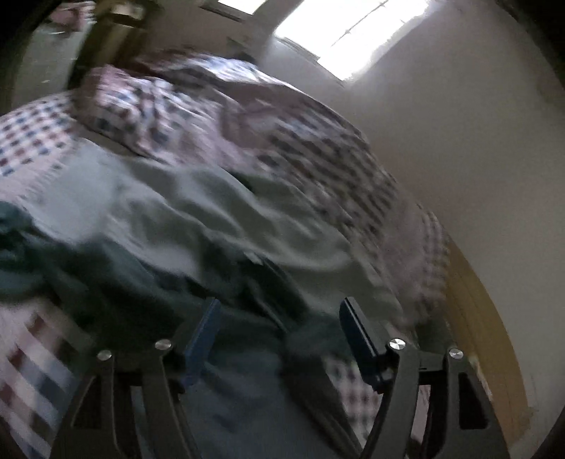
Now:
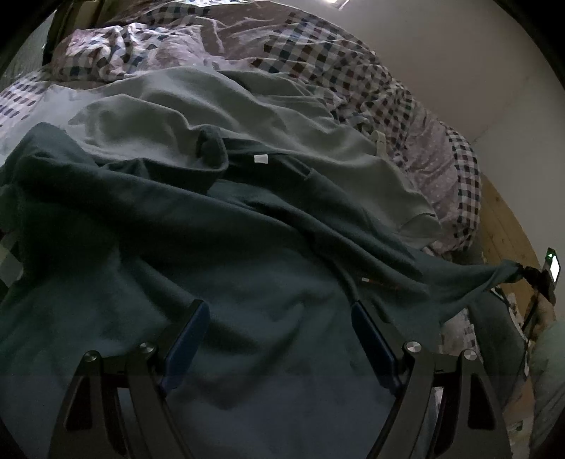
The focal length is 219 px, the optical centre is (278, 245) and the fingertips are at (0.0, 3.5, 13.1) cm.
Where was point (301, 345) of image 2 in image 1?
[279, 404]
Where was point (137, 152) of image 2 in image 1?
[172, 259]
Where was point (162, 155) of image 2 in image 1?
[190, 262]
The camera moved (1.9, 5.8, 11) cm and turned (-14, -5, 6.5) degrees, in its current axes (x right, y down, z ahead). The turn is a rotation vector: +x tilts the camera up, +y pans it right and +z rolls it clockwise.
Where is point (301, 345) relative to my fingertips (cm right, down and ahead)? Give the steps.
Same point in image 1: (279, 404)
Lens distortion: too large to triangulate
Depth by eye: about 17.2 cm
Right of the camera: about 2.0 cm
Down from the camera: about 8.6 cm
Offset = (right, down, depth) - fingertips = (2.0, 8.6, 17.2) - (0.0, 3.5, 13.1) = (2.0, 5.1, 4.1) cm
Would the fingertips close on that exact spot? no
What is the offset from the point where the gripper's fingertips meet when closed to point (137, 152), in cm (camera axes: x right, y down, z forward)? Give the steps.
Same point in image 1: (172, 259)
Lens distortion: too large to triangulate
Depth by eye: about 17.2 cm
Right of the camera: about -14.2 cm
Down from the camera: about -9.4 cm
Offset = (right, down, depth) - fingertips = (-14.2, -9.4, 17.2) - (0.0, 3.5, 13.1) = (-14.2, -12.9, 4.1) cm
Would the fingertips close on that exact spot? no
